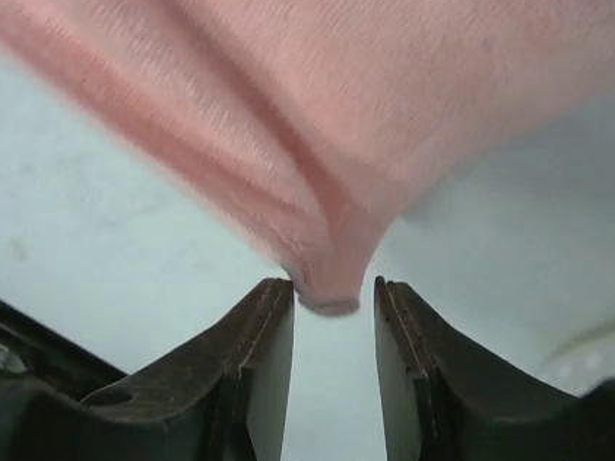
Is the gap between the camera and the towel at column 352, row 38 smaller than 300 millimetres? Reply YES or NO.
Answer: YES
farther from camera: the point at column 471, row 358 or the point at column 495, row 444?
Answer: I'd go with the point at column 471, row 358.
Please tell me whether the point at column 205, row 234 or the point at column 431, row 388 is farther from the camera.
Answer: The more distant is the point at column 205, row 234.
